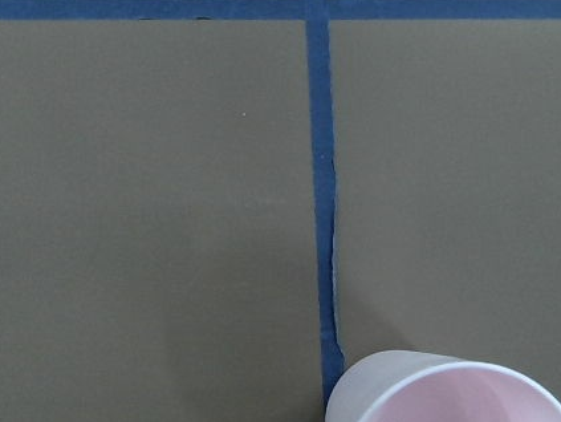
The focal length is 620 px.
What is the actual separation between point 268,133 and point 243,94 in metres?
0.019

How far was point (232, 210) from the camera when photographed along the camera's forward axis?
256 mm

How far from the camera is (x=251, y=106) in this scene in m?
0.259

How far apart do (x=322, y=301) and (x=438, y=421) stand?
0.218 ft

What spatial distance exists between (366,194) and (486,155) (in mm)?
56

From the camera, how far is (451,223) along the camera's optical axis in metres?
0.262

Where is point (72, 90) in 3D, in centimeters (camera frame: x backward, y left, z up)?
(-25.5, 8.4, 4.8)

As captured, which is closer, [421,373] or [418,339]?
[421,373]

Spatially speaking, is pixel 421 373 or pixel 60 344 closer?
pixel 421 373

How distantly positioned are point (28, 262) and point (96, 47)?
91 mm

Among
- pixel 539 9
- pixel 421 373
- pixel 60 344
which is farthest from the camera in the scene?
pixel 539 9

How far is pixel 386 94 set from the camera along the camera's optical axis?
26.4cm

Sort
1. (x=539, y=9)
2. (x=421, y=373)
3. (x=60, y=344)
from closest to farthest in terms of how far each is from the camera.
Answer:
1. (x=421, y=373)
2. (x=60, y=344)
3. (x=539, y=9)

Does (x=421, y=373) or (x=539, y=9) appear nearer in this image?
(x=421, y=373)

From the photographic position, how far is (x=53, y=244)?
250 mm

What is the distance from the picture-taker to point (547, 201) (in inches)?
10.44

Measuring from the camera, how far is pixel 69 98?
0.255 meters

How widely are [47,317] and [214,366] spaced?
2.71 inches

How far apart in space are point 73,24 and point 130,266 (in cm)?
10.1

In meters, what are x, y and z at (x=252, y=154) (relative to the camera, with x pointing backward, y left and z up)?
(-0.258, 0.011, 0.023)

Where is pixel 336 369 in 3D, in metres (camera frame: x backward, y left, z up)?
(-0.255, -0.023, -0.066)

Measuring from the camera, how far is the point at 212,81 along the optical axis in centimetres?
25.9

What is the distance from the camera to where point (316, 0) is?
0.264 meters
